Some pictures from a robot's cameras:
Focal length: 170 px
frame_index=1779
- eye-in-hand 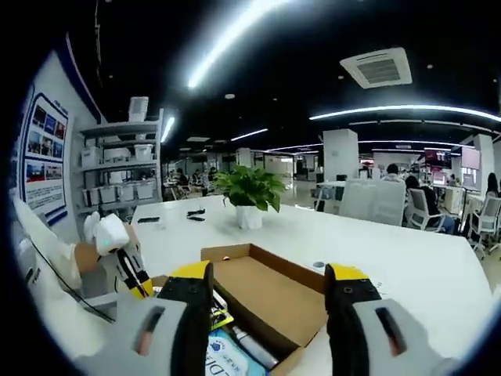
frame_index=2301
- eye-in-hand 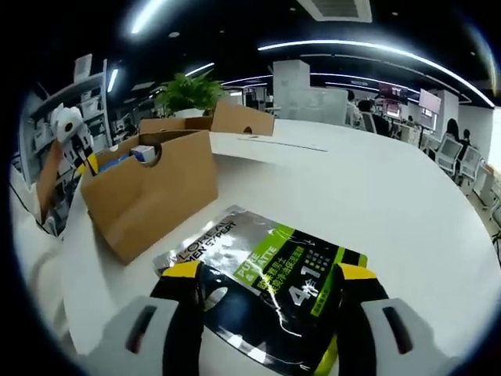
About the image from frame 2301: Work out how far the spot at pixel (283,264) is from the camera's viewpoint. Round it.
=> 12 centimeters
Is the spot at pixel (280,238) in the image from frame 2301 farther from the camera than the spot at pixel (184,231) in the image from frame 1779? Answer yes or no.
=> No
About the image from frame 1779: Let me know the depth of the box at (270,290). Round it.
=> 28 centimeters
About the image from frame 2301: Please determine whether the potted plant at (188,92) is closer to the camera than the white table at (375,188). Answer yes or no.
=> No
